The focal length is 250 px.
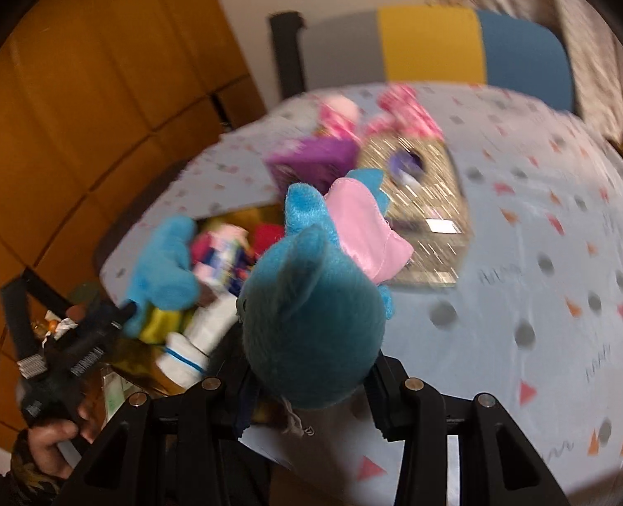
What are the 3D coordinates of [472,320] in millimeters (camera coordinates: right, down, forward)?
(170, 68, 221)

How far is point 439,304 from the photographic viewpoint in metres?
0.244

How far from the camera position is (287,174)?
337mm

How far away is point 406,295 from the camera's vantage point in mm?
261

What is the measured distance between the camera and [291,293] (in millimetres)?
67

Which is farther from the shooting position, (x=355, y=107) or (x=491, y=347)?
(x=355, y=107)

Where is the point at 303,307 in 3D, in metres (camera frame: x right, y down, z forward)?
(-0.002, 0.015, 0.068)

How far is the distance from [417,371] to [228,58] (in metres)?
1.626

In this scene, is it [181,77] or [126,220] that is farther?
[181,77]

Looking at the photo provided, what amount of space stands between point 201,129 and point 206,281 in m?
1.132

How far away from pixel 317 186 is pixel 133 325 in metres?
0.304

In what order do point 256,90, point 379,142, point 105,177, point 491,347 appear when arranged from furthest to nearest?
point 256,90 → point 105,177 → point 379,142 → point 491,347

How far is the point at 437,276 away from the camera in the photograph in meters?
0.228

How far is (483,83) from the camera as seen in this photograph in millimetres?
580

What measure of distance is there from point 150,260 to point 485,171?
1.770 ft

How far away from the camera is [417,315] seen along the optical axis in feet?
0.799

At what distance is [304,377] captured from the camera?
7.4 cm

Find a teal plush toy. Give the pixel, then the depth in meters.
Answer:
[313, 322], 0.070 meters
